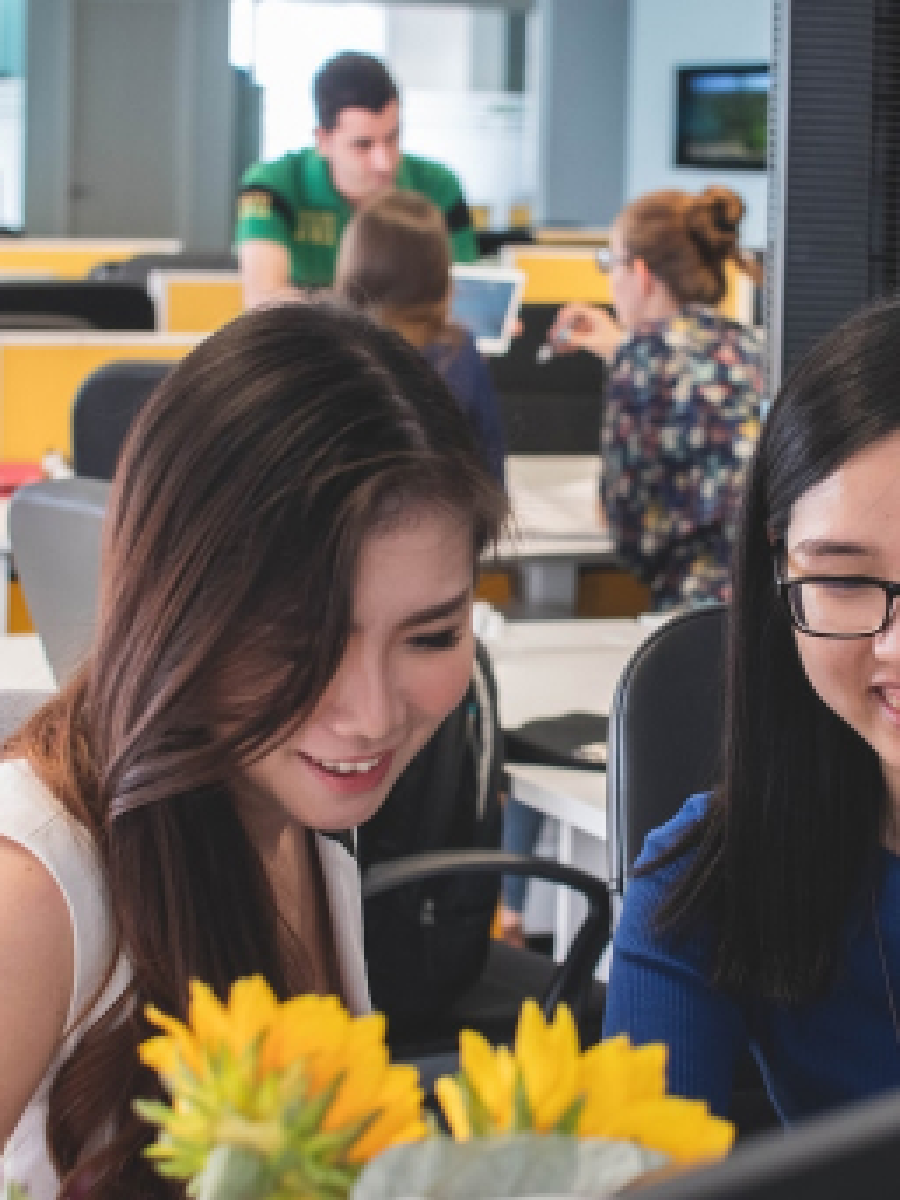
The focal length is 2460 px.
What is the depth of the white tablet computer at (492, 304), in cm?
457.4
